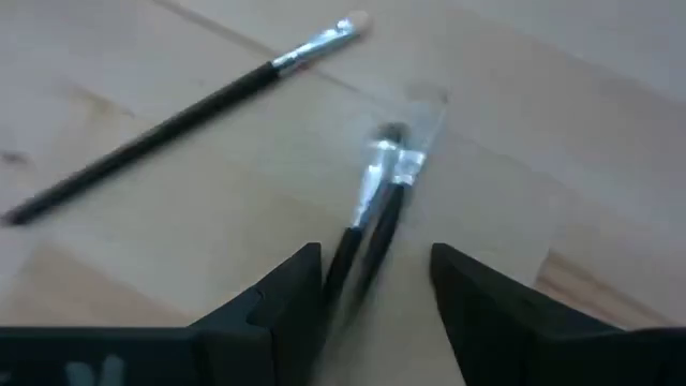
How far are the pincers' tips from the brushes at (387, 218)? The brushes at (387, 218) is 1.1 centimetres away.
